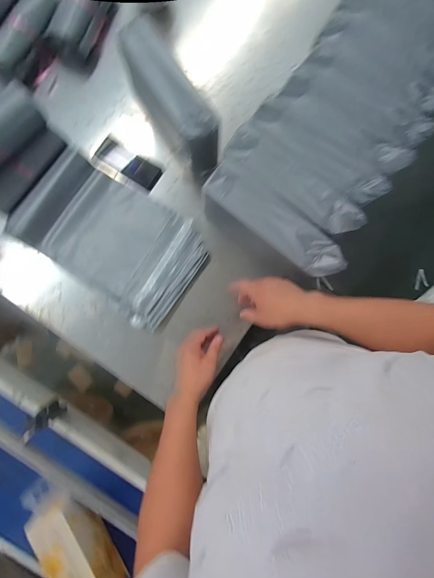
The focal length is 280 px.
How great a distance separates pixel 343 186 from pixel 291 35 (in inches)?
21.74

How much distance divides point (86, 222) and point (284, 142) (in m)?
0.48

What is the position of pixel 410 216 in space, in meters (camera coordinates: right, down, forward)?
(1.064, -0.399, 1.514)

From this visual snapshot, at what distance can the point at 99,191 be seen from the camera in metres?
0.66

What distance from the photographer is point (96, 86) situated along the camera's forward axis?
0.73m

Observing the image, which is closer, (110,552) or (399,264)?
(110,552)

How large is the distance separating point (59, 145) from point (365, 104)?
0.71 m

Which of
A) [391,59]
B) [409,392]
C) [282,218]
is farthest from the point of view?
[391,59]

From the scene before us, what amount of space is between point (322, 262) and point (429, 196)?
1350 mm

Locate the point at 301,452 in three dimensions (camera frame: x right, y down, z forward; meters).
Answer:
(0.072, 0.139, 0.235)

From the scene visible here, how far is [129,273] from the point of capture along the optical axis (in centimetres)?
64.2

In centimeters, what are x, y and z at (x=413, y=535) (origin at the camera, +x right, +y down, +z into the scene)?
(10.8, 13.6, 15.2)

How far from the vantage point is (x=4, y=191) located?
2.100 feet

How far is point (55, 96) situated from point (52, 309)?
0.56 m

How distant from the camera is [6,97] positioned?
563mm

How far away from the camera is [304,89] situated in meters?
0.60

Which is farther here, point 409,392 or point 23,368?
point 23,368

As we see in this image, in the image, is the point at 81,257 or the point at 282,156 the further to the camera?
the point at 81,257

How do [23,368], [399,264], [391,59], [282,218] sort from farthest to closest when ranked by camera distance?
[399,264]
[23,368]
[391,59]
[282,218]

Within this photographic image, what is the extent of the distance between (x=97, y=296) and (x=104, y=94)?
1.761 feet

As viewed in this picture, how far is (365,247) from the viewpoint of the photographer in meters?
1.69

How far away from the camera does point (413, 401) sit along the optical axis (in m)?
0.21

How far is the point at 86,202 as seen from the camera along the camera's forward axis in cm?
65.3
